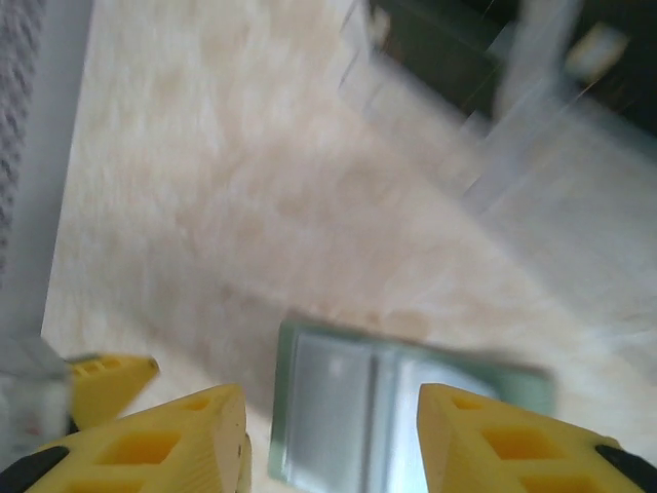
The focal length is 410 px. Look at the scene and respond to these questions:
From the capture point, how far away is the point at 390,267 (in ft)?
0.76

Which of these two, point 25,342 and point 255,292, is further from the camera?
point 255,292

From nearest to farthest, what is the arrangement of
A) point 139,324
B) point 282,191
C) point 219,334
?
1. point 282,191
2. point 219,334
3. point 139,324

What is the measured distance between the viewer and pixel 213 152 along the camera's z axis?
0.34 meters

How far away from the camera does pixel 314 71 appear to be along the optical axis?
278mm

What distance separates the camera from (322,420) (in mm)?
244

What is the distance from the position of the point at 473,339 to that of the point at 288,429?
0.13m

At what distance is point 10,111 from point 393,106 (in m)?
0.55

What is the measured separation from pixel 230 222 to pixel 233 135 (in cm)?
7.1

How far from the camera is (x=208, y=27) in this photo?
359mm

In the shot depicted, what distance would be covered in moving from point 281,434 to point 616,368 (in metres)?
0.19

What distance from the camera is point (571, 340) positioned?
6.89 inches

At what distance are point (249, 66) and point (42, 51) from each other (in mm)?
404

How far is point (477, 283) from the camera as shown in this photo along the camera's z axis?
0.660 ft

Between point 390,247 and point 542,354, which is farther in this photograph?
point 390,247

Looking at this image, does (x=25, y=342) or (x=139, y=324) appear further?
(x=139, y=324)

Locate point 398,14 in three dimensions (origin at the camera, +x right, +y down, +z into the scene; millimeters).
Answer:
(29, -98, 166)

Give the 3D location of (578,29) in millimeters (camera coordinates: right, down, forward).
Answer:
(70, -63, 113)

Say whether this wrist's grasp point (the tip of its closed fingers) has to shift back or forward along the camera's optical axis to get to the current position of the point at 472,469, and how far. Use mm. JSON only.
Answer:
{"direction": "back", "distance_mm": 33}

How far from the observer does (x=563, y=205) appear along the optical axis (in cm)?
18.1

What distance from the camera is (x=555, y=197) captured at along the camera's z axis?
183mm

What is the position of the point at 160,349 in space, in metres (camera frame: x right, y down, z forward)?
(-0.153, 0.090, 0.367)

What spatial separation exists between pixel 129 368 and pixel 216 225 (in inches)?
4.91

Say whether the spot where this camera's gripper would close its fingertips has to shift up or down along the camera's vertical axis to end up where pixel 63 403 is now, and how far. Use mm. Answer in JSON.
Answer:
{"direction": "down", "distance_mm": 25}

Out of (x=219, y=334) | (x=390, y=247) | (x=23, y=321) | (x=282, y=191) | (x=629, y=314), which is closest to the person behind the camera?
(x=629, y=314)

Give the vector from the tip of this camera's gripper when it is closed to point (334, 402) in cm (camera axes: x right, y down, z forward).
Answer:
(0.3, 5.5, 14.7)

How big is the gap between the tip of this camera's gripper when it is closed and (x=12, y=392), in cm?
12.7
